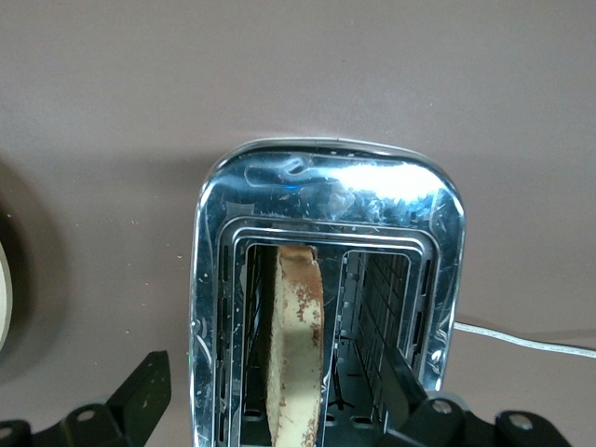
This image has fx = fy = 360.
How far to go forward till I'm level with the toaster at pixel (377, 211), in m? 0.029 metres forward.
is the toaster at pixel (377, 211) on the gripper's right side Yes
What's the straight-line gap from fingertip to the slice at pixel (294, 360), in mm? It's 9 millimetres.
